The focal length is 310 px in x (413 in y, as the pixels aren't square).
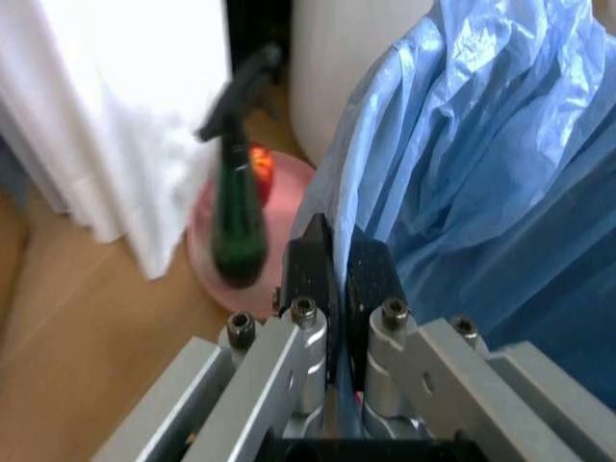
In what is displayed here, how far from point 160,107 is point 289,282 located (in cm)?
28.9

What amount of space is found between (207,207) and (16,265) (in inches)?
9.42

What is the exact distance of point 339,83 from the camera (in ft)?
1.376

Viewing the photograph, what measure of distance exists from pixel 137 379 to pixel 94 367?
0.169 feet

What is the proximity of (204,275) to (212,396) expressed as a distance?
349 millimetres

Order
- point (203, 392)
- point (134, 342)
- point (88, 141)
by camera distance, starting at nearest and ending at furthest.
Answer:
point (203, 392), point (88, 141), point (134, 342)

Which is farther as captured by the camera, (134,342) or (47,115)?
(134,342)

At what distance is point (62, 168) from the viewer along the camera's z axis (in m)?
0.346

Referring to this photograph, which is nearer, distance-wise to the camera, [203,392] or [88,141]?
[203,392]

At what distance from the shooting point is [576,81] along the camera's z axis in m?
0.157

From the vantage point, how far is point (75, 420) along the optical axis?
344 mm

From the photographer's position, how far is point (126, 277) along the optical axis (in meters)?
0.416

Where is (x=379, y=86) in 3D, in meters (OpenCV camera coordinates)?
(0.030, -0.044, 0.125)

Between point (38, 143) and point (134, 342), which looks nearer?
point (38, 143)

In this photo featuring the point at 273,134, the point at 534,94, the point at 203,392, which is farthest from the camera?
the point at 273,134

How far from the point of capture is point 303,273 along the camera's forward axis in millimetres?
103

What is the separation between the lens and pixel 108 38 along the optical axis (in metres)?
0.255

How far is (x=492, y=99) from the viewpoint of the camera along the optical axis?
164 mm

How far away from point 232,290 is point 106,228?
0.179 m

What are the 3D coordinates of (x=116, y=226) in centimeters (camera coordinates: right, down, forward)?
(-25.3, -0.6, 41.7)

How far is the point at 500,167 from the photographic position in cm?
18.4

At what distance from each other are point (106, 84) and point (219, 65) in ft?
0.471

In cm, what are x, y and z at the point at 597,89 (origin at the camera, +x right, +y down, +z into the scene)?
(14.9, -5.5, 15.8)
